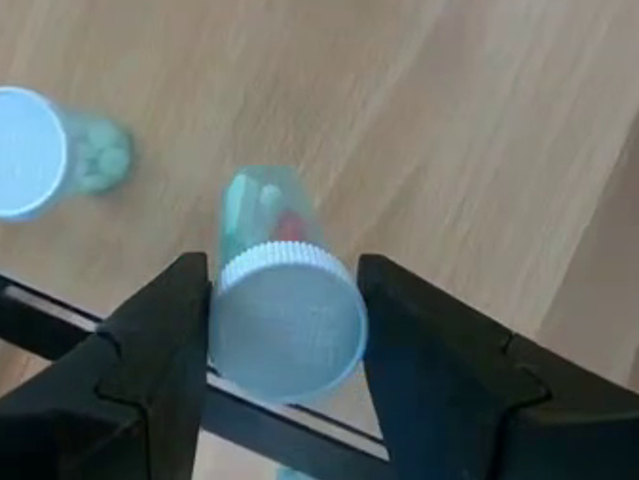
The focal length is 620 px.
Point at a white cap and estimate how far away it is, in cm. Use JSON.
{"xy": [291, 313], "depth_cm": 9.5}
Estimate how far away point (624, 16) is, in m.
0.167
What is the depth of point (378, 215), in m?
0.176
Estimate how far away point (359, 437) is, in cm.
17.9
